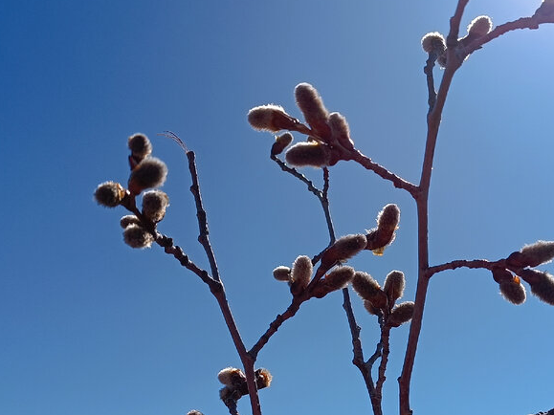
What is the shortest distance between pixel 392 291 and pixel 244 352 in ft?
1.00

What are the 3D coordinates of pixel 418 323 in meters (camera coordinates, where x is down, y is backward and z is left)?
(0.13, -0.73, -0.15)

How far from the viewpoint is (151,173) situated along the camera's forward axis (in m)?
0.78

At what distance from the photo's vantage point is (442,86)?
0.74 metres

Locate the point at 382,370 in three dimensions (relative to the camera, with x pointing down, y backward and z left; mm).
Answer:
(238, -975, -155)

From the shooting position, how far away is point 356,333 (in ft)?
3.48

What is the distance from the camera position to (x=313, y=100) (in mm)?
817

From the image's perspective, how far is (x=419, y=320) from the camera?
0.73 metres

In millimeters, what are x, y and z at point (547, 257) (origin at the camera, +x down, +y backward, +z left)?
(57, -760, -310)

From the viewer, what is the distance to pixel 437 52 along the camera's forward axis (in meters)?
0.86

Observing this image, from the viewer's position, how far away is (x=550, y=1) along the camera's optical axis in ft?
2.69

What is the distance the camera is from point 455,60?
0.74 m

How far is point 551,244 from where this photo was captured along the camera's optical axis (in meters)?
0.76

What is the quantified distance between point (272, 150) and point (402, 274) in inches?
10.5
